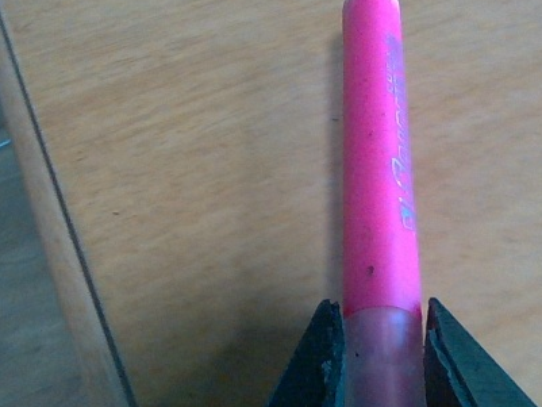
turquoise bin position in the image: No turquoise bin in this image.
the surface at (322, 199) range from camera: 0.14 m.
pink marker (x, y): (379, 158)
